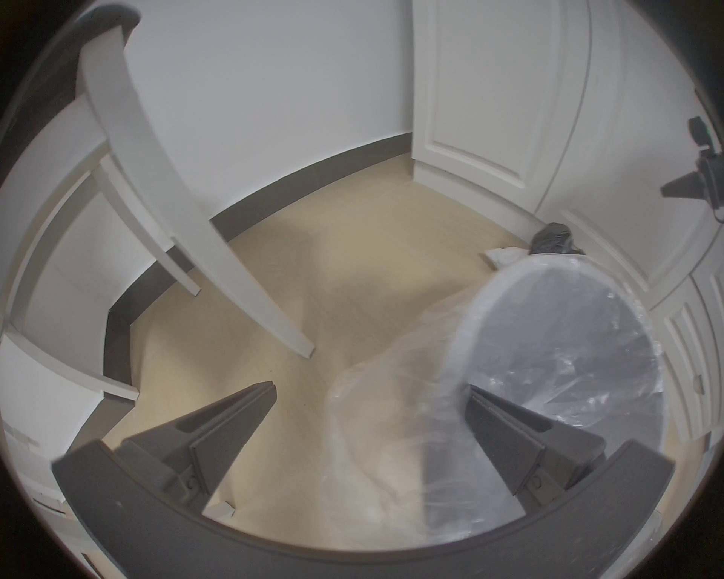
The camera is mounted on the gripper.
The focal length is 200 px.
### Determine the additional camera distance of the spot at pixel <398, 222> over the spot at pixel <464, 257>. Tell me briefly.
Roughly 0.080 m.

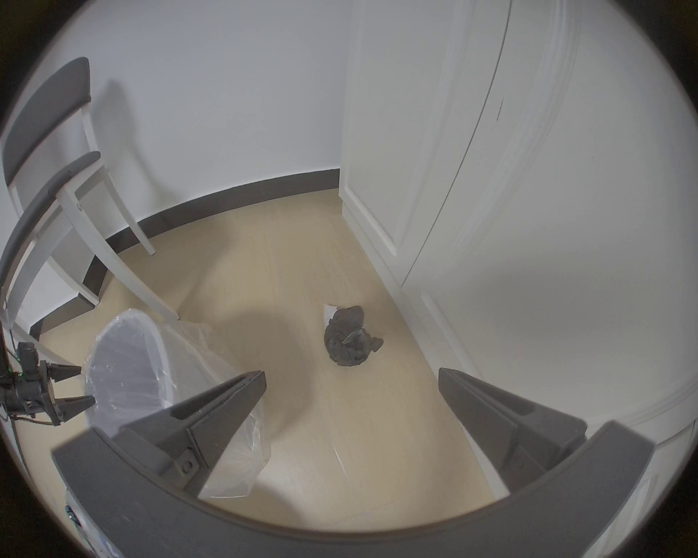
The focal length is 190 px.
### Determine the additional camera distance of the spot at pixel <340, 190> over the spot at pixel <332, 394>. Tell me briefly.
Roughly 0.230 m.

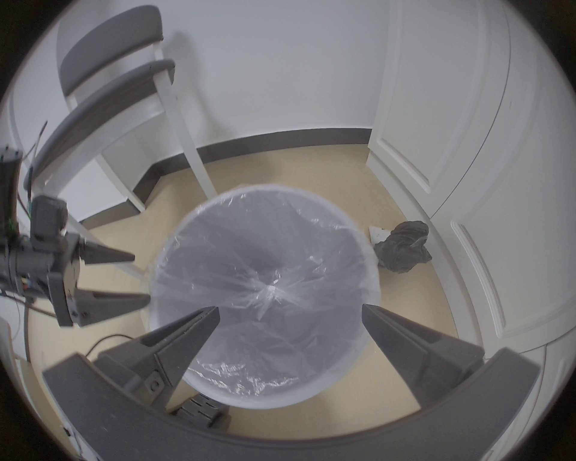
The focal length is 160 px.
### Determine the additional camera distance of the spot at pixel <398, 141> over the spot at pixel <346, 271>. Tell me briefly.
Roughly 0.235 m.

